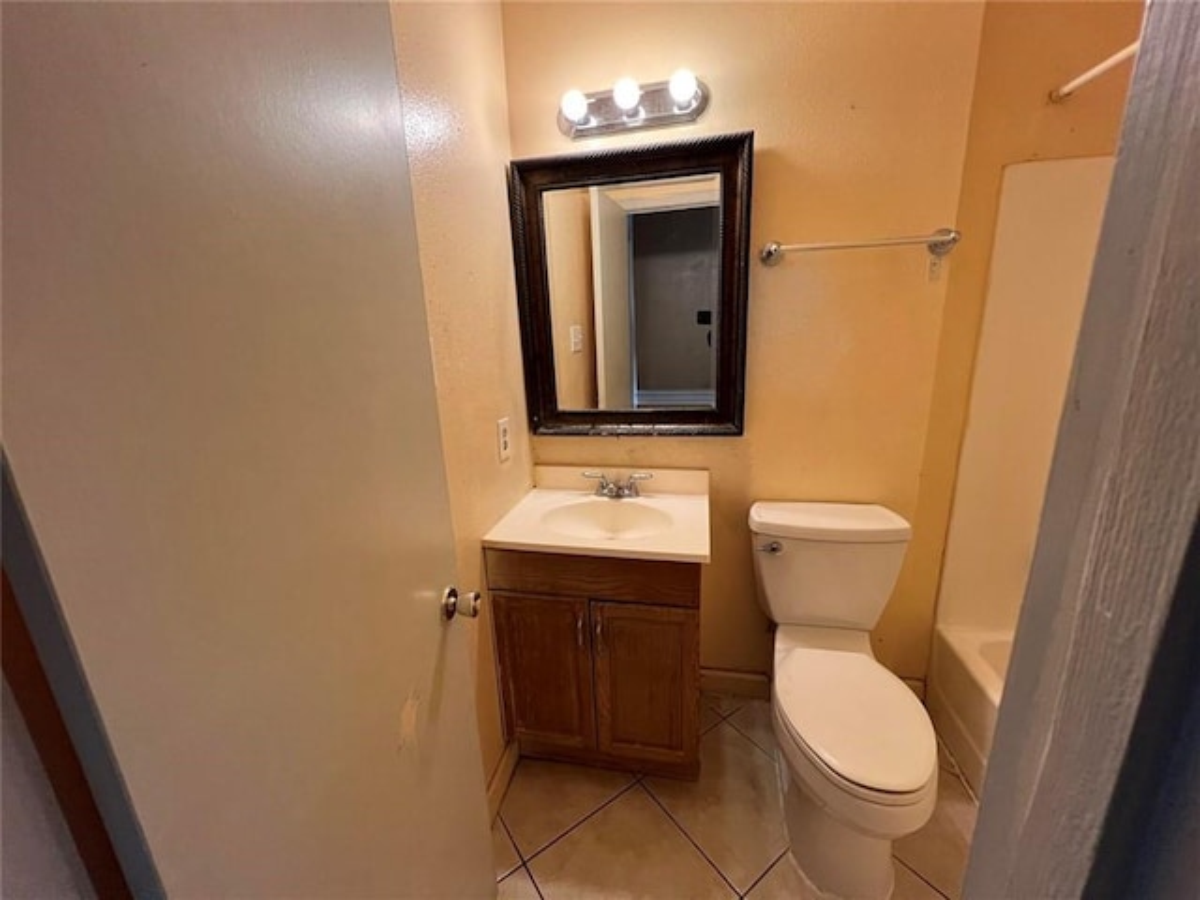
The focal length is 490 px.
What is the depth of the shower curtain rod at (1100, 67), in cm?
118.0
